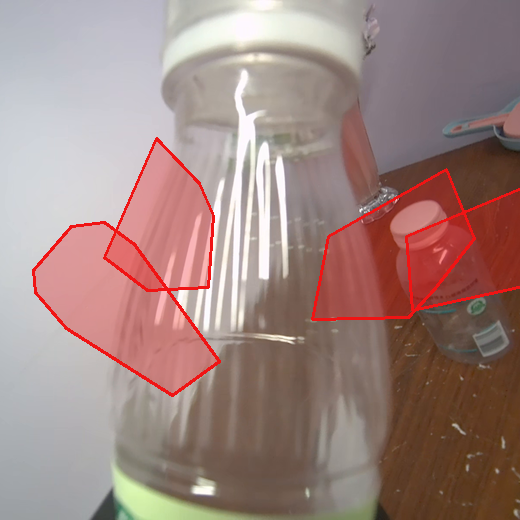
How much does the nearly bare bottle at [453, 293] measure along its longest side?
0.173 meters
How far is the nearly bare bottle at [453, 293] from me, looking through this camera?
0.257 meters
